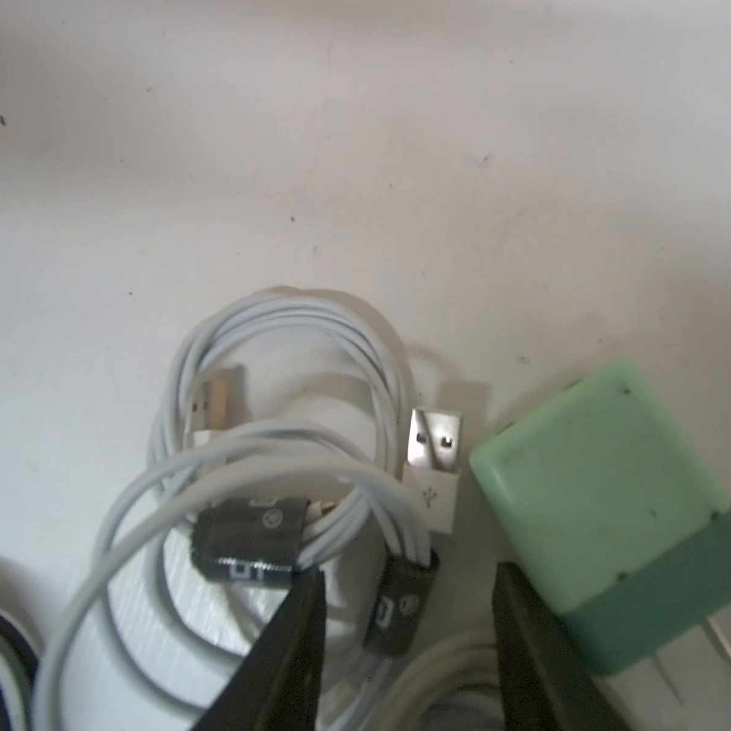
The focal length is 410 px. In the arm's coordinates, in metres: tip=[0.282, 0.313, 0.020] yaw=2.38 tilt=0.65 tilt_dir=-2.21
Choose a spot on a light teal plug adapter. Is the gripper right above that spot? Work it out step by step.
Light teal plug adapter: at (610, 499)
Going straight down, the gripper lands at: (403, 591)
Error right in the picture: about 0.042 m
Error up in the picture: about 0.022 m
Picture right, in the arm's axes = (cos(yaw), sin(yaw)) = (cos(2.38), sin(2.38)) = (-0.724, 0.690)
Picture up, in the arm's axes = (-sin(yaw), cos(yaw)) = (-0.690, -0.724)
Move = error right * picture right + error up * picture up = 0.042 * (-0.724, 0.690) + 0.022 * (-0.690, -0.724) = (-0.046, 0.013) m
Target = tip + move = (0.282, 0.313) + (-0.046, 0.013) = (0.236, 0.326) m
Distance to move = sqrt((-0.046)^2 + 0.013^2) = 0.048 m
Lined up (within 0.02 m)? 0.048 >= 0.02, so no
